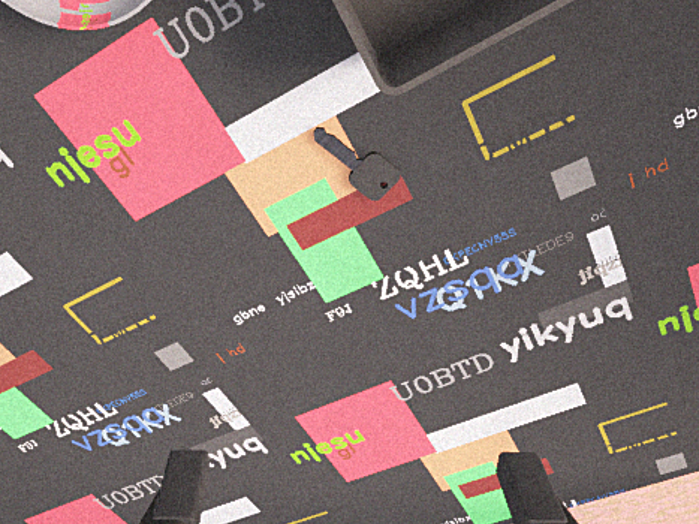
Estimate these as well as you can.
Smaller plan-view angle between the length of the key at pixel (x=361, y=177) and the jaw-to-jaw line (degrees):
39°
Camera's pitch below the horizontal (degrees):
57°
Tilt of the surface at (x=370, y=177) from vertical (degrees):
90°
